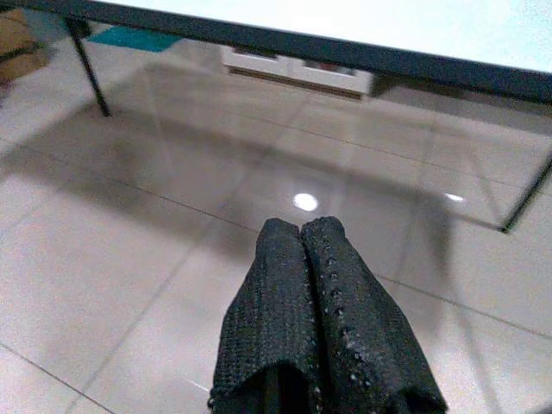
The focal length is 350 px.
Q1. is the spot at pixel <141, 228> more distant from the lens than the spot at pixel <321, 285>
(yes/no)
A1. yes

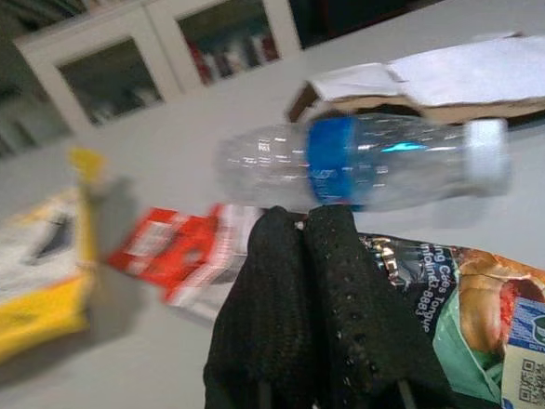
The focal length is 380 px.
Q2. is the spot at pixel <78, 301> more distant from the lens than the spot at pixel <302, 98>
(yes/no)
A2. no

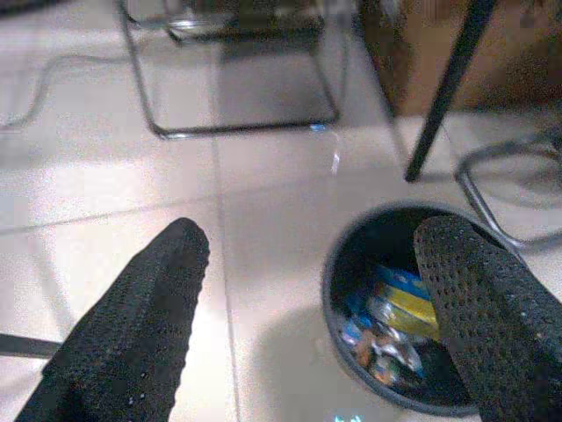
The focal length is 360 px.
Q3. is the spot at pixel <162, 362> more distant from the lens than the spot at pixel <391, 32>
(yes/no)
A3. no

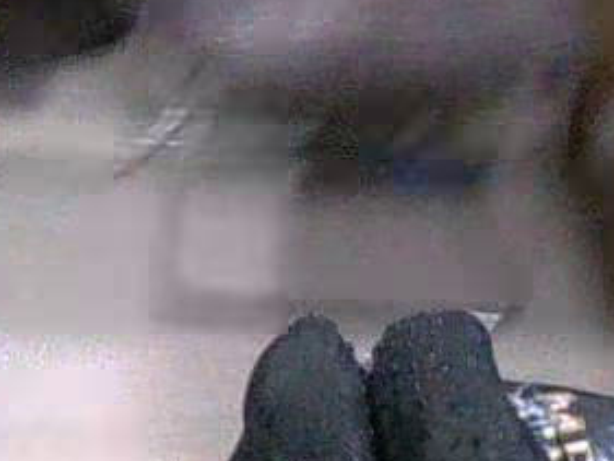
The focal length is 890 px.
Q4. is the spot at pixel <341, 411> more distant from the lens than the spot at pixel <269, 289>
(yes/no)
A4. no

